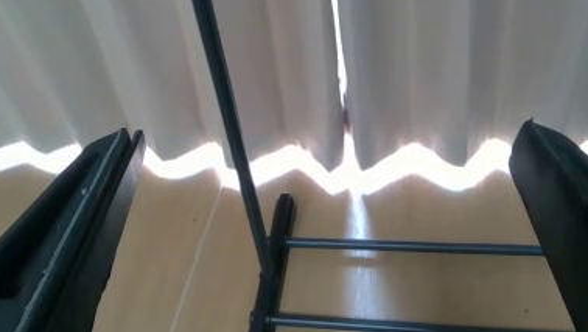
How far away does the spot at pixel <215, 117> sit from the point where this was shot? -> 106.3 centimeters
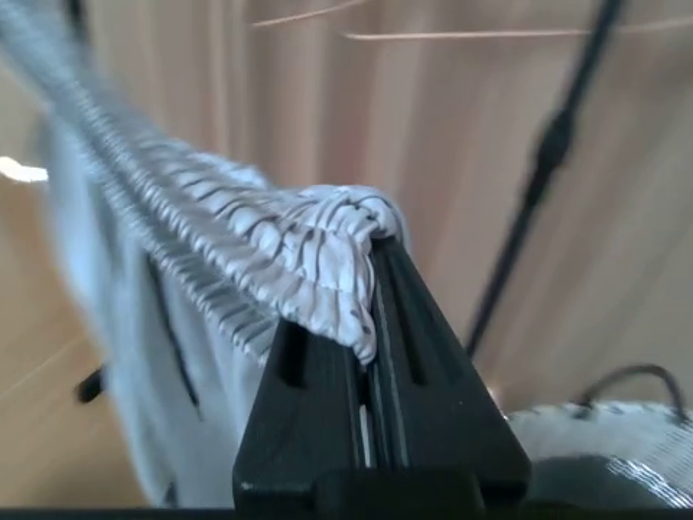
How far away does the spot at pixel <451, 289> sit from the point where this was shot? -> 100.7 centimeters
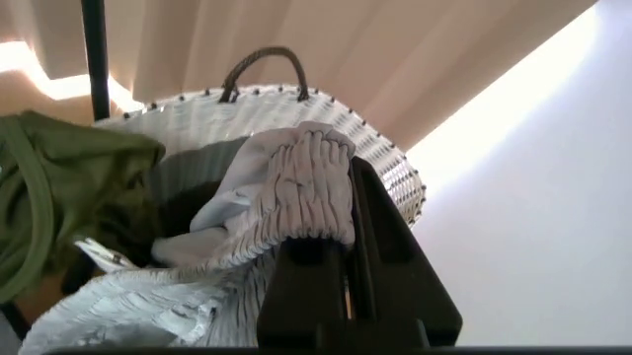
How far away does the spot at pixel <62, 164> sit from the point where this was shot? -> 26.5 centimeters
